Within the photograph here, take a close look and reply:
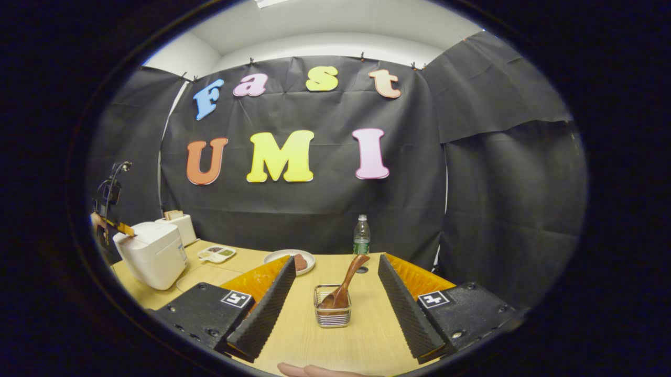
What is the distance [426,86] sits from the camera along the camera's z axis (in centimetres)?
81.2

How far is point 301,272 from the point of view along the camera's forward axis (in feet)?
1.665

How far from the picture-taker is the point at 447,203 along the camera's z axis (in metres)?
0.772

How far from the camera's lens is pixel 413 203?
806 millimetres

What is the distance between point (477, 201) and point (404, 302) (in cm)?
78.4

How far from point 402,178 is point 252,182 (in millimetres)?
762

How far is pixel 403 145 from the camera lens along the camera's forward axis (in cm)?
81.6

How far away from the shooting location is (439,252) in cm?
79.4

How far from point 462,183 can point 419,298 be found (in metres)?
0.845

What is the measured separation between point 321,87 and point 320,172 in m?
0.587

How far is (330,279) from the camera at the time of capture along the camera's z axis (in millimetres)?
487

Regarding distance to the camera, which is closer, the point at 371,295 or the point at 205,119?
the point at 371,295

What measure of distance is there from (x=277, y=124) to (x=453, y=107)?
984 millimetres

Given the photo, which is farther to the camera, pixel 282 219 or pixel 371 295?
pixel 282 219

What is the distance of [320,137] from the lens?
821 millimetres

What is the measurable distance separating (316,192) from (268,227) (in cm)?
31.9

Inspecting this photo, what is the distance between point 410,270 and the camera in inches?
4.16

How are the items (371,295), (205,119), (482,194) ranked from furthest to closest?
(205,119) > (482,194) > (371,295)

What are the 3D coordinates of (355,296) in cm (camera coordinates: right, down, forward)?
(5.1, 33.2, 38.5)

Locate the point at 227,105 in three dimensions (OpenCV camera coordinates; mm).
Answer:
(-674, -600, 738)

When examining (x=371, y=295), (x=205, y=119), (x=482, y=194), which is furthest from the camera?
(x=205, y=119)

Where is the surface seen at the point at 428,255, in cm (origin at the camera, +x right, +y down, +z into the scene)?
(53.2, 42.4, 81.0)
